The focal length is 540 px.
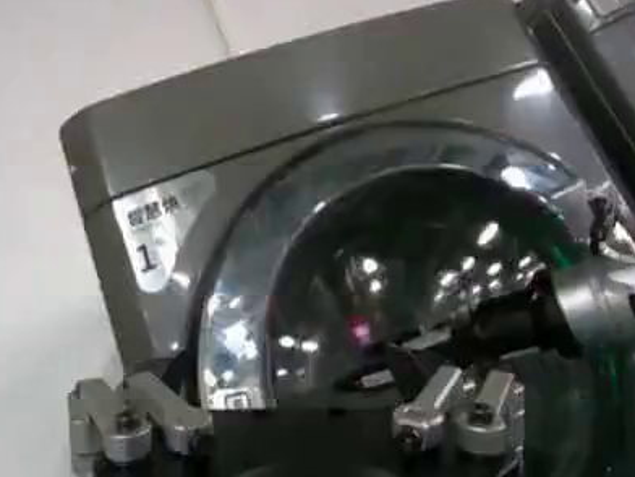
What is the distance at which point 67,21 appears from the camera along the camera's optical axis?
1.529 meters

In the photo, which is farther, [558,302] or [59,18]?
[59,18]

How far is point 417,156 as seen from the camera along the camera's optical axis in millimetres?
652

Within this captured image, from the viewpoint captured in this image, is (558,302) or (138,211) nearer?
(558,302)

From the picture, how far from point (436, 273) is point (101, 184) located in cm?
42.7

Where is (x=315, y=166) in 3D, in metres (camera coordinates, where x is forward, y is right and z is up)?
(0.628, -0.004, 0.084)

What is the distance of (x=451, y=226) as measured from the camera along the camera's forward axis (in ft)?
2.247

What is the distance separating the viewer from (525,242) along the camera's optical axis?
683mm

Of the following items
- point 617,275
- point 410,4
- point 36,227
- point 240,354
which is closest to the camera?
point 617,275

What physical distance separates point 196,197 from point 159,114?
0.401 ft

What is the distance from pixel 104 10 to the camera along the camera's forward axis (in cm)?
156.3

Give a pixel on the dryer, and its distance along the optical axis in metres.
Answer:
(282, 111), 0.678 metres

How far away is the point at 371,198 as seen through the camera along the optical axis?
0.643 m

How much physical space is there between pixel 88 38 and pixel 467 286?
137.2 cm

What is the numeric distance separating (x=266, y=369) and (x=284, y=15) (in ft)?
4.541

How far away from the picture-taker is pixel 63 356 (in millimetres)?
1232

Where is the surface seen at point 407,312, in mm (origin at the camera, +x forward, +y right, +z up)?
(668, 108, -90)

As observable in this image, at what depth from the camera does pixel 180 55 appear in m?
1.551
